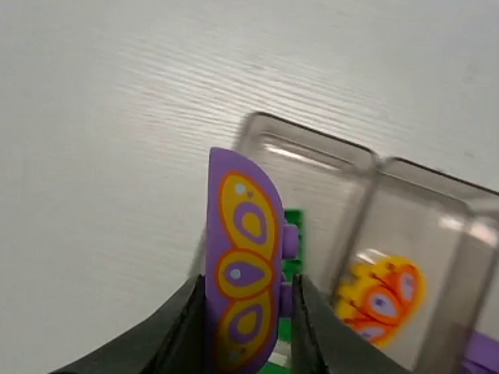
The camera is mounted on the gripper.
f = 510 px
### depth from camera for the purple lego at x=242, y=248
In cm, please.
12.7 cm.

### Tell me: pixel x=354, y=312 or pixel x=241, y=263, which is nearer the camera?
Pixel x=241, y=263.

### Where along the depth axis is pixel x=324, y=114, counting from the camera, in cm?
34.2 cm.

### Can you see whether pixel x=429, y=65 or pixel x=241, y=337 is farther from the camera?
Pixel x=429, y=65.

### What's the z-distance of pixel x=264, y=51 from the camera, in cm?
34.7 cm.

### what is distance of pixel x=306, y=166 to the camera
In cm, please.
34.0 cm.

